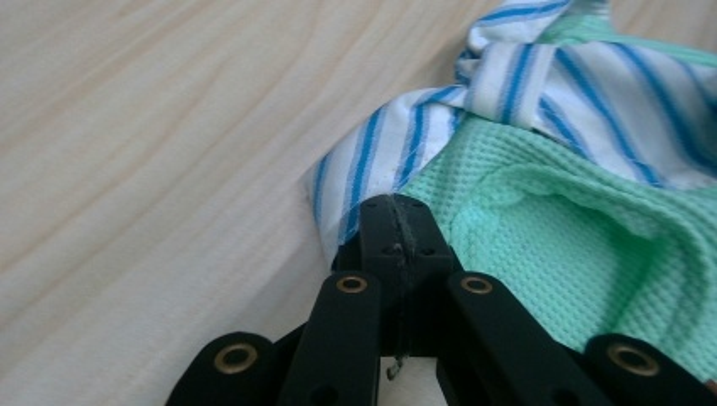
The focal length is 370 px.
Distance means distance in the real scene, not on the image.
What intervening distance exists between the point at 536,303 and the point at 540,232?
0.023 metres

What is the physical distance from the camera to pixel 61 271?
10.5 cm

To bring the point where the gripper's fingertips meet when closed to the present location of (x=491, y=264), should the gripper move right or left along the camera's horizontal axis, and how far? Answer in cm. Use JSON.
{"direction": "right", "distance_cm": 3.2}

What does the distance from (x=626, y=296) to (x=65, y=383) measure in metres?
0.160

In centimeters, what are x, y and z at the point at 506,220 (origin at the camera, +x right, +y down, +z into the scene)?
(4.8, 0.6, 12.0)

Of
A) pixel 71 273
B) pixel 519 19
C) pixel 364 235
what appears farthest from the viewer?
pixel 519 19

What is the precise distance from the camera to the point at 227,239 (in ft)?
0.370

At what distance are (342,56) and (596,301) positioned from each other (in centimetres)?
12.3

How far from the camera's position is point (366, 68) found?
0.469 feet

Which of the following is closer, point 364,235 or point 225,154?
point 364,235

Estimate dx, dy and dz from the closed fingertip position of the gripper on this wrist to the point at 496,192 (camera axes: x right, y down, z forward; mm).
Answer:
(35, -11, 5)

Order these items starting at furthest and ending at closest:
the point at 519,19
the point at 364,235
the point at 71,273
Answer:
1. the point at 519,19
2. the point at 71,273
3. the point at 364,235

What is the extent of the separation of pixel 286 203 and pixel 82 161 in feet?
0.225

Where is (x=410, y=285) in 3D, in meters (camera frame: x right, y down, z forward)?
(0.011, 0.017, 0.075)

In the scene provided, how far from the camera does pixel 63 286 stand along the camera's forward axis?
0.341 feet

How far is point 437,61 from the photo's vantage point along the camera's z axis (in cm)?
14.7

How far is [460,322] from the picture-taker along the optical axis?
63 millimetres

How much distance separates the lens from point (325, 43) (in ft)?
0.481

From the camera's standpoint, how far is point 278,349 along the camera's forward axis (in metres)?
0.061

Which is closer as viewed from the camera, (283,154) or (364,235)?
(364,235)

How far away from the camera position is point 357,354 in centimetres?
5.3

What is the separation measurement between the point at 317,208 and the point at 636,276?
0.327 ft

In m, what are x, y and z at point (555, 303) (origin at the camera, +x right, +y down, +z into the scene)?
(0.060, 0.031, 0.112)

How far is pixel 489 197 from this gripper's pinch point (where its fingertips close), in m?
0.035

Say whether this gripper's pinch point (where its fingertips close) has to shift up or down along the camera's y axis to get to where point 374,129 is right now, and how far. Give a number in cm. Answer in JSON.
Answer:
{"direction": "up", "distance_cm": 2.9}

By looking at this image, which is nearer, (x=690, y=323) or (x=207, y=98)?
(x=690, y=323)

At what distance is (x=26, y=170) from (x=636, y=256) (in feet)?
0.637
